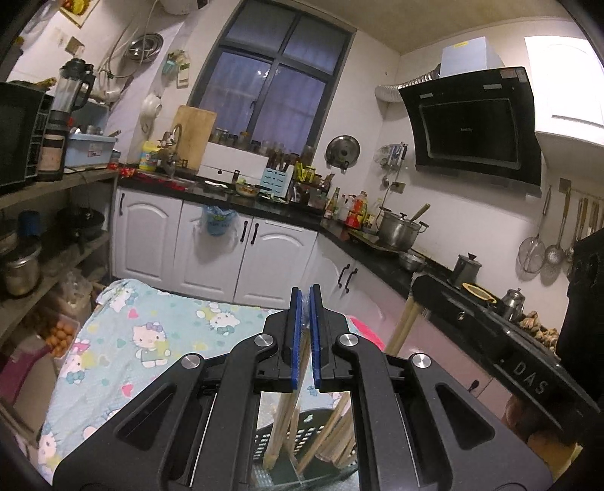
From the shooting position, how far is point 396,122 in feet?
5.715

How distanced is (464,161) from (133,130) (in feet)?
6.636

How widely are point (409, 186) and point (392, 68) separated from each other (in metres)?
1.373

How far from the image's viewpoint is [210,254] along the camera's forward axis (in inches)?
50.31

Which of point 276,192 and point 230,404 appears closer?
point 230,404

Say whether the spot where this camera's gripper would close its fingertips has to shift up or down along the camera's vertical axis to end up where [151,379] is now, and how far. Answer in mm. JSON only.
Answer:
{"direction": "down", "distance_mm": 212}

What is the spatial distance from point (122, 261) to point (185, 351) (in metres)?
1.101

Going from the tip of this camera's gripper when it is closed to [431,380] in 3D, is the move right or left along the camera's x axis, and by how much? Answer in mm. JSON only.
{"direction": "right", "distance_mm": 40}

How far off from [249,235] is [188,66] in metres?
1.439

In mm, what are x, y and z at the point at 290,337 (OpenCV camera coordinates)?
(-4, 37, 83)

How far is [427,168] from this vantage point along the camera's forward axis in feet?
4.455

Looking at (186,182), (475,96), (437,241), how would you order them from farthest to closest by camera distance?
(186,182) > (437,241) > (475,96)

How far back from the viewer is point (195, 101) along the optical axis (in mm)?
1495

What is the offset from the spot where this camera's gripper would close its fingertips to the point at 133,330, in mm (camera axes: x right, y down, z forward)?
(-361, 159, 246)

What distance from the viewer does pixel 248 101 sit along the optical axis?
1.671 m

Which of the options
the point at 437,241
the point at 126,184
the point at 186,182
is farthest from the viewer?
the point at 186,182

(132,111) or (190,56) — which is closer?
(132,111)

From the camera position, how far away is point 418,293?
13.1 centimetres

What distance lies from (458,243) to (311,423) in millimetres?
1241

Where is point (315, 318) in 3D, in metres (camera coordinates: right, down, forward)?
(0.006, 0.034, 0.098)

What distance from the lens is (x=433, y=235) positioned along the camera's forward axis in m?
1.264

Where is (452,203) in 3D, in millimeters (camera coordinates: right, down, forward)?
(893, -217, 1165)

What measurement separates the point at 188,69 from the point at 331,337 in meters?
2.015

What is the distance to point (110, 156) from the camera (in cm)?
88.6

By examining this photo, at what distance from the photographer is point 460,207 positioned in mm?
1104

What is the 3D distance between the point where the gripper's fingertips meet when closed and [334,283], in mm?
1074

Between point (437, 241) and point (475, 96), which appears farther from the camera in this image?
point (437, 241)
